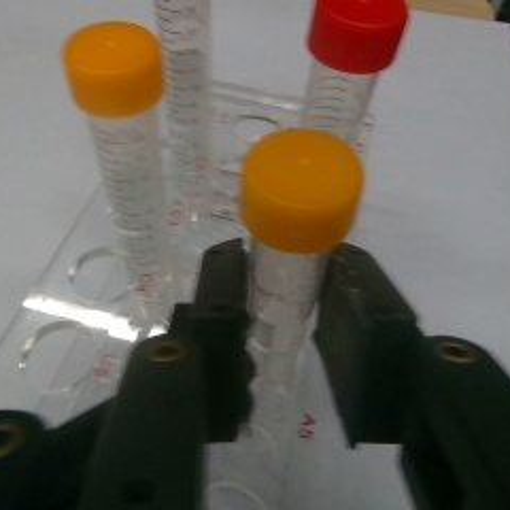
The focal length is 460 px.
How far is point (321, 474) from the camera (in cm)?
15.6
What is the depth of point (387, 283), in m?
0.083
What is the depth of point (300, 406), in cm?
16.8
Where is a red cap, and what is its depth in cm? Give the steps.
Pixel: (358, 26)
Edges: (309, 37), (400, 37)
Size in the image = 400 - 309 = 91 px
Actual size: about 1.9 cm
Depth = focal length * actual size / size in the image = 460 * 1.9 / 91 = 9.6 cm
